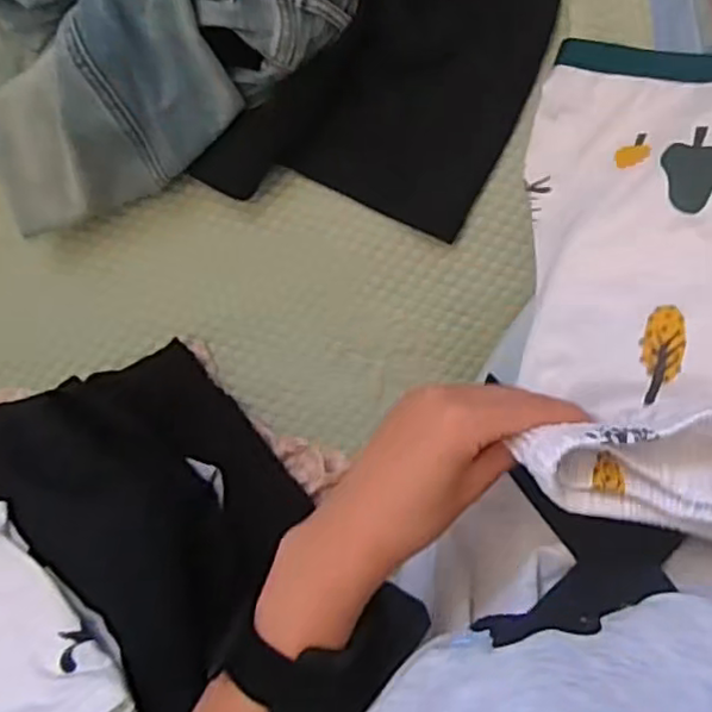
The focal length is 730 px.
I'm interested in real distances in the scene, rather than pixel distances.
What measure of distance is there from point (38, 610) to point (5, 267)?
335 mm

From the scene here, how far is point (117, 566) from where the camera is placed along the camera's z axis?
1.527 ft

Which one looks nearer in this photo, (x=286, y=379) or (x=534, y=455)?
(x=534, y=455)

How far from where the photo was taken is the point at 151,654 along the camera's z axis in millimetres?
470

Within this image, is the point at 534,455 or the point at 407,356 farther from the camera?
the point at 407,356

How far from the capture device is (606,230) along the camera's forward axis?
0.412m

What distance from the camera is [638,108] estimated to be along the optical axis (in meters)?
0.450

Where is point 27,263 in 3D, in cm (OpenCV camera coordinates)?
(-25.2, -8.3, 67.4)

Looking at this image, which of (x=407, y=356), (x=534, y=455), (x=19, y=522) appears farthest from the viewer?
(x=407, y=356)

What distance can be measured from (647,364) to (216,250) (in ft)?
1.162

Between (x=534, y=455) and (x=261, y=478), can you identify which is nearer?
(x=534, y=455)

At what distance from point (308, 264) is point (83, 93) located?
0.187 metres

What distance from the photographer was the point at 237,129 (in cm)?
54.8

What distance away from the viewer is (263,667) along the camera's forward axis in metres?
0.355

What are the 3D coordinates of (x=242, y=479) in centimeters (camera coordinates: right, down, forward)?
(-7.2, 8.3, 58.3)

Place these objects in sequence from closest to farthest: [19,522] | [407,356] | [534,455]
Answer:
1. [534,455]
2. [19,522]
3. [407,356]

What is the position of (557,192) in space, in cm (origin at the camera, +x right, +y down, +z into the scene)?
(13.8, -11.2, 47.2)

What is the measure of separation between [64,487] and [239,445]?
0.147 metres

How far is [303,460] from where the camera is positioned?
602 mm

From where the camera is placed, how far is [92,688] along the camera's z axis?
436mm

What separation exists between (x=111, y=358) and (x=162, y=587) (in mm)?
230

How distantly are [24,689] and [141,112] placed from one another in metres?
0.348

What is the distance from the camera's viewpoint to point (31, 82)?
53.9cm
